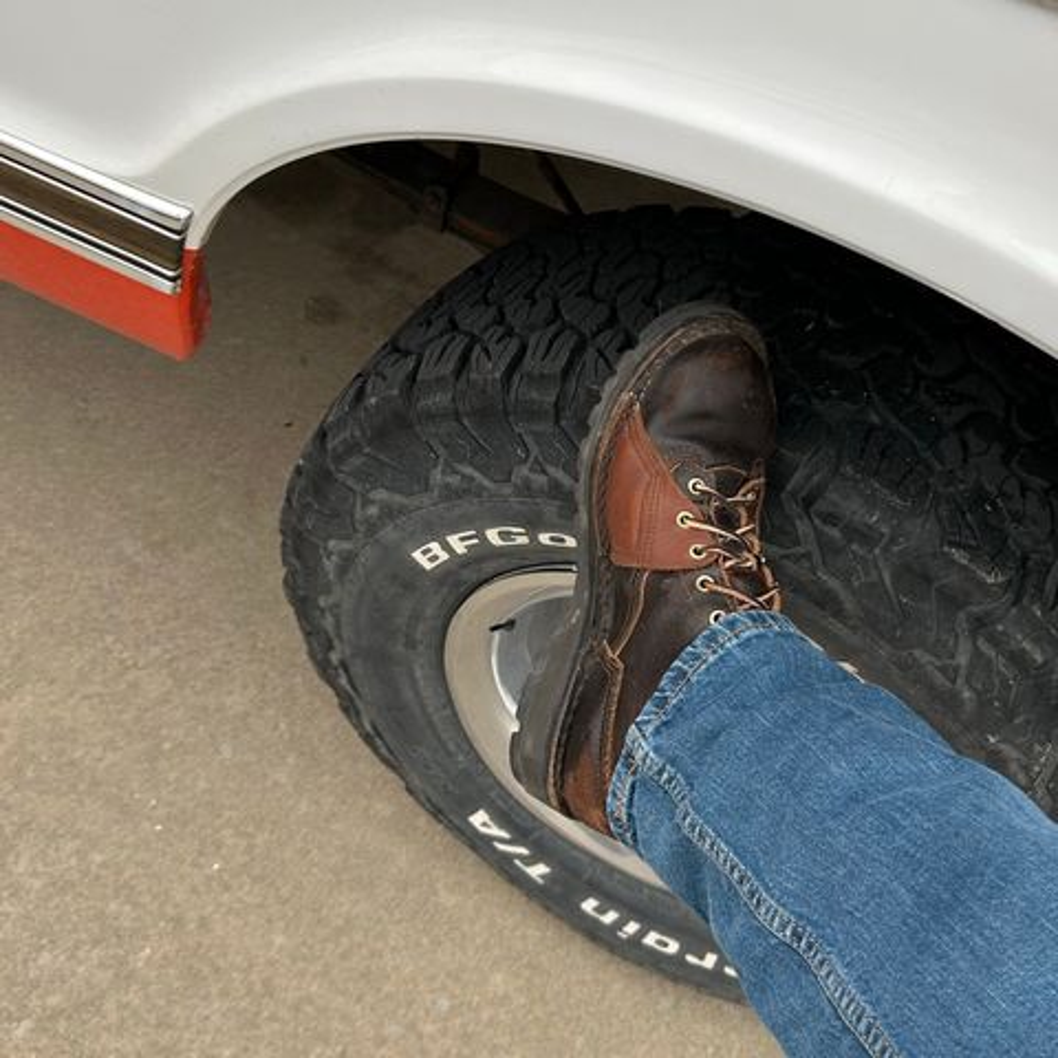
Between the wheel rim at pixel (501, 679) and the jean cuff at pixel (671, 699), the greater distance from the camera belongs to the wheel rim.
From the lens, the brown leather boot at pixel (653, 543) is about 3.7 feet away.
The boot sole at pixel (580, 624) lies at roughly 3.7 feet from the camera.
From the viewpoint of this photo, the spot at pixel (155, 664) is 4.7 feet away.
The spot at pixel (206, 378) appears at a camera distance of 5.4 feet.
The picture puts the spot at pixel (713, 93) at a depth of 2.9 feet.
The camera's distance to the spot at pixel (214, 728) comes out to 4.7 feet.
